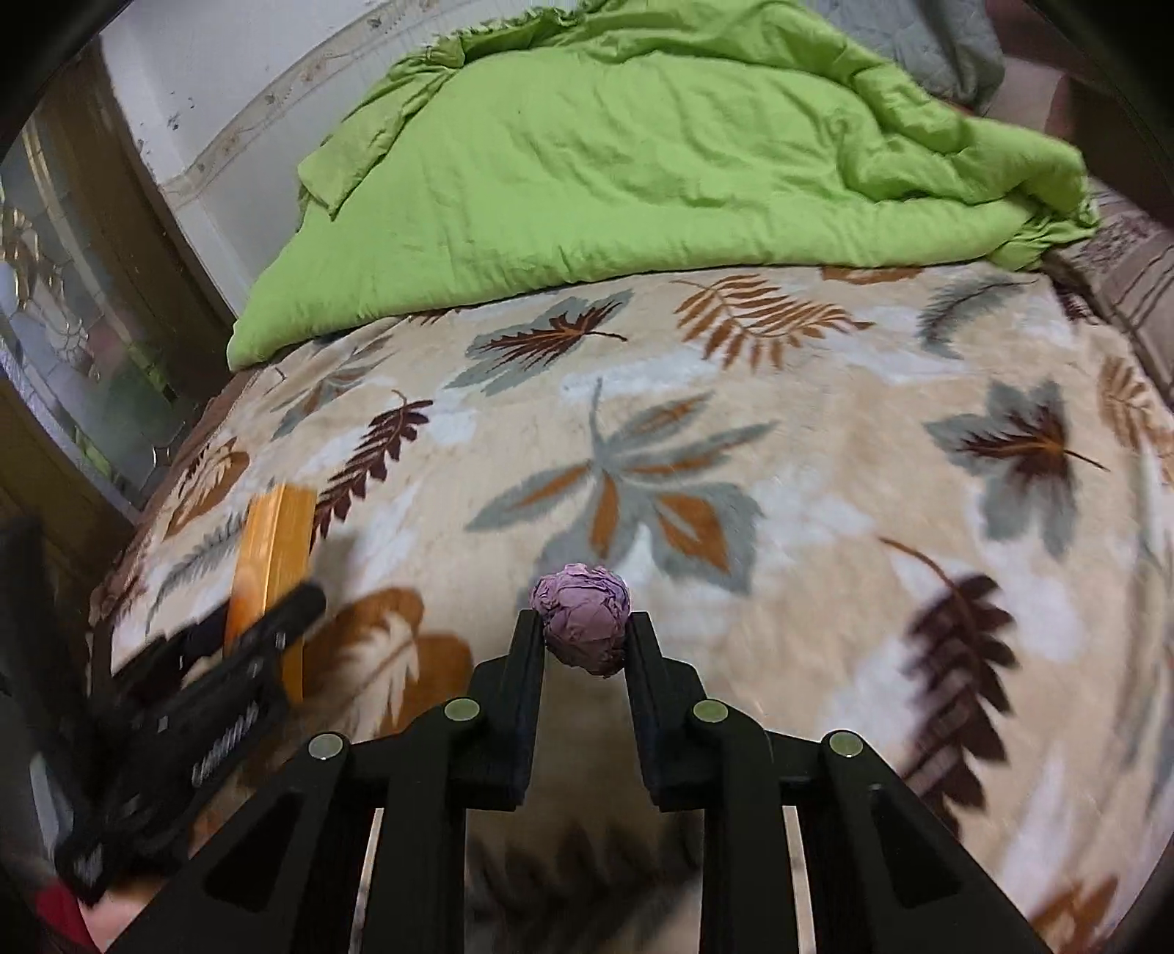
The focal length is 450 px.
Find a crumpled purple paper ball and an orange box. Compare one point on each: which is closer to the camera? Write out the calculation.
Crumpled purple paper ball: at (584, 617), depth ≈ 11.2 cm
Orange box: at (272, 558), depth ≈ 16.3 cm
Depths: 11.2 < 16.3
Closer to the camera: crumpled purple paper ball
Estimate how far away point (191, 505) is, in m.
0.374
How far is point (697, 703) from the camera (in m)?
0.075
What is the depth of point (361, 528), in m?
0.269
